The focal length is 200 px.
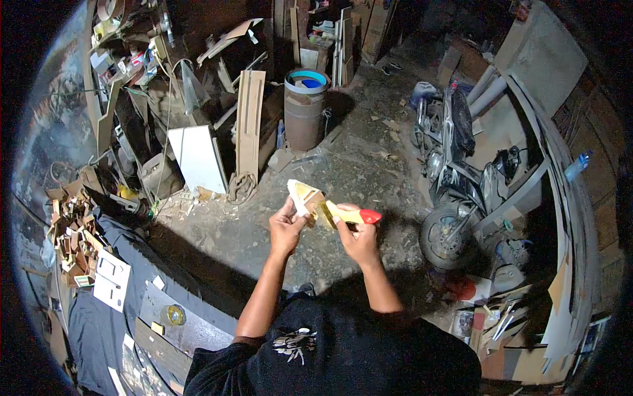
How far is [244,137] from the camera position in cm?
139.4

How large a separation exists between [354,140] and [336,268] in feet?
4.115

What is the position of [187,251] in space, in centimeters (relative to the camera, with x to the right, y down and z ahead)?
(-103.4, 37.3, 126.8)

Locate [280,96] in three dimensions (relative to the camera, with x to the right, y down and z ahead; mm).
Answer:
(-366, -931, 1585)

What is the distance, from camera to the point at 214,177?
1.441 metres

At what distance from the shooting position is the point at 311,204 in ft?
1.521

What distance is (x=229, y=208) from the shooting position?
5.051ft

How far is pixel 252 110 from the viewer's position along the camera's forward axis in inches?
50.19

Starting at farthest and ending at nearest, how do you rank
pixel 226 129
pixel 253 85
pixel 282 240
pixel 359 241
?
1. pixel 226 129
2. pixel 253 85
3. pixel 282 240
4. pixel 359 241

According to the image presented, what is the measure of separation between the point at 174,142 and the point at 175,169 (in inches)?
11.97

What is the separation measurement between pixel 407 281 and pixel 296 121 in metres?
1.553

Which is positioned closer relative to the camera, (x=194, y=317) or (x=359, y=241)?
(x=359, y=241)

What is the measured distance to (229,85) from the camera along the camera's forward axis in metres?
1.122

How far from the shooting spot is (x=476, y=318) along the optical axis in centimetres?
91.3

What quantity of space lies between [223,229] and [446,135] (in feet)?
6.553

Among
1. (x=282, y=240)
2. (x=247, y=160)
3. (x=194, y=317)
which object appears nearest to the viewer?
(x=282, y=240)

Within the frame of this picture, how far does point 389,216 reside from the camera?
1.689m

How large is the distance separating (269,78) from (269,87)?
0.731 meters

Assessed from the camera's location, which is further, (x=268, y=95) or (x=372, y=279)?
(x=268, y=95)

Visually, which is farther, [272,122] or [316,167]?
[316,167]

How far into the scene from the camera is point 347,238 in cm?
38.5

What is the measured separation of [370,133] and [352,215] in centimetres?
183.6

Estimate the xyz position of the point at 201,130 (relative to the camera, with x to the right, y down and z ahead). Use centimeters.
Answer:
(-79.5, -47.5, 110.0)
